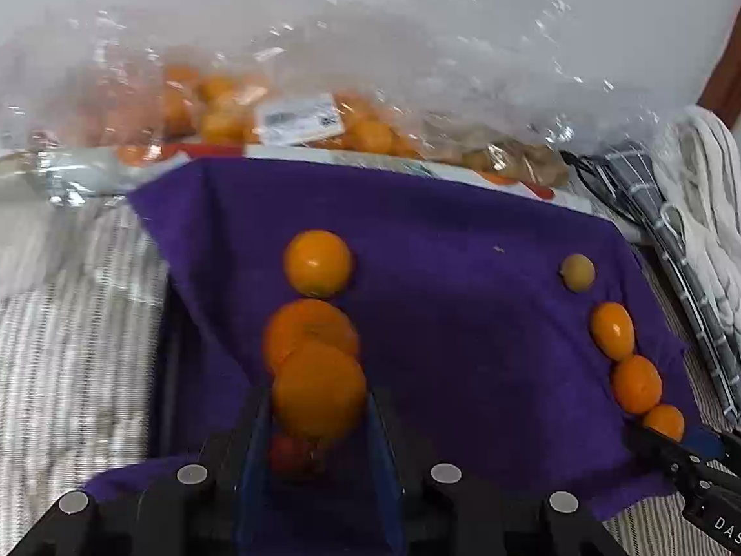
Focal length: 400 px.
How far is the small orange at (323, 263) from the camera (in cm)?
19.4
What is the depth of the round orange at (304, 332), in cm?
16.9
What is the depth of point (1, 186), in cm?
19.2
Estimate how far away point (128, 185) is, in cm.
21.1
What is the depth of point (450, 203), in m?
0.24
